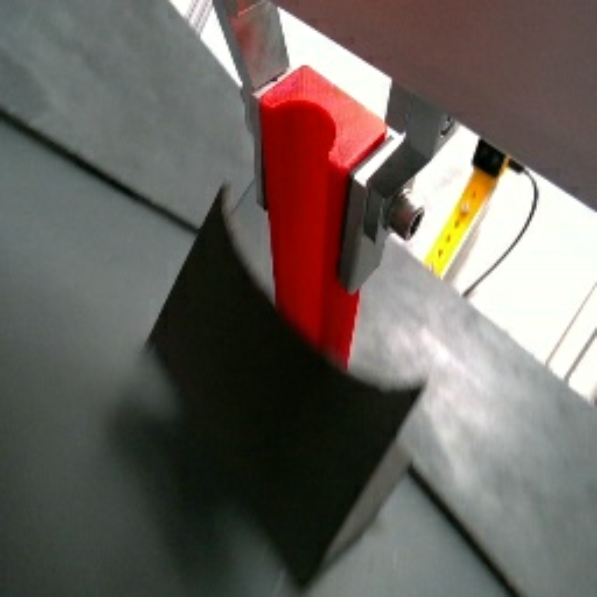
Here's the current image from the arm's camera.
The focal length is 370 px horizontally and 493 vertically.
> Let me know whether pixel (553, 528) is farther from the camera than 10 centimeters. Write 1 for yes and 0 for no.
1
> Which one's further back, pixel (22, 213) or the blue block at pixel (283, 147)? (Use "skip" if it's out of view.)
skip
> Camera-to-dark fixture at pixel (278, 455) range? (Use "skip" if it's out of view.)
14.6 centimeters
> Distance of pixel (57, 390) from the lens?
12.5 centimeters
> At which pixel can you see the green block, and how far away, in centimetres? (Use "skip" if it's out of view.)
skip
